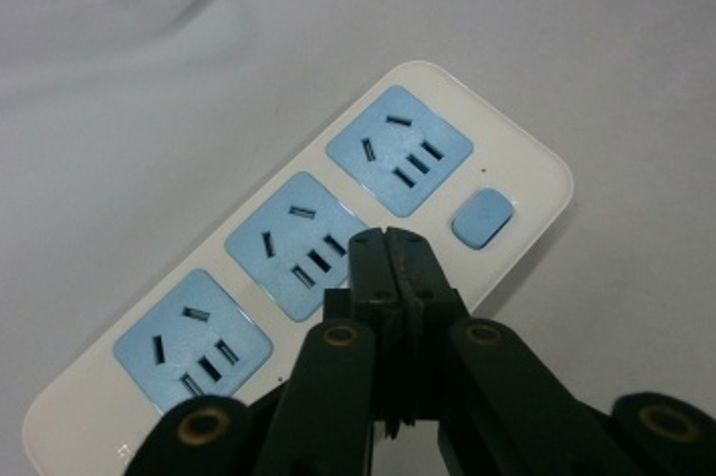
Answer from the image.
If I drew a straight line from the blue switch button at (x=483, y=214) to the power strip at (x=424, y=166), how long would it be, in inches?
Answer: 0.9 in
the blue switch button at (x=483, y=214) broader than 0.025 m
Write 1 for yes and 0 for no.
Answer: 0
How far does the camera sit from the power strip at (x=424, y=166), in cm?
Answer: 13.5 cm
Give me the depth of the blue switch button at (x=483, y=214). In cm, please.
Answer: 12.8 cm
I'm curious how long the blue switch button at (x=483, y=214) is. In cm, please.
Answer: 1.9 cm
